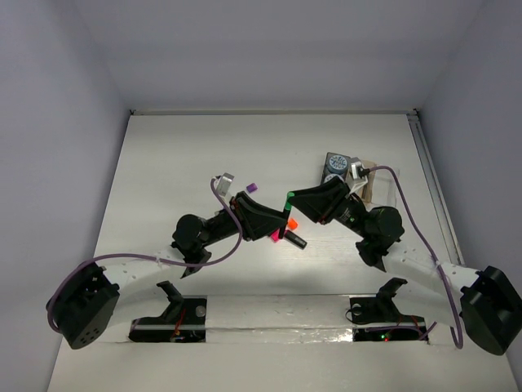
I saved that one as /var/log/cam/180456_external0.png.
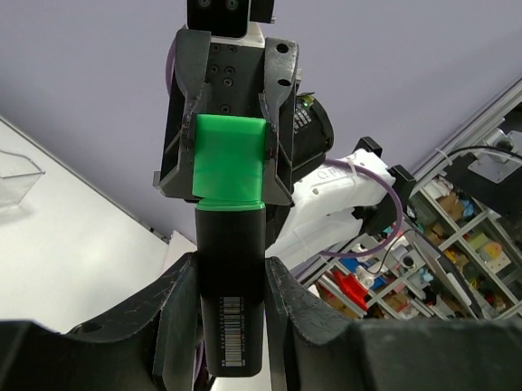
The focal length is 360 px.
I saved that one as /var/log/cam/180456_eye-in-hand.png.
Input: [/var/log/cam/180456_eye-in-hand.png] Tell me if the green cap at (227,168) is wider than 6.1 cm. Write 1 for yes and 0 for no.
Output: 0
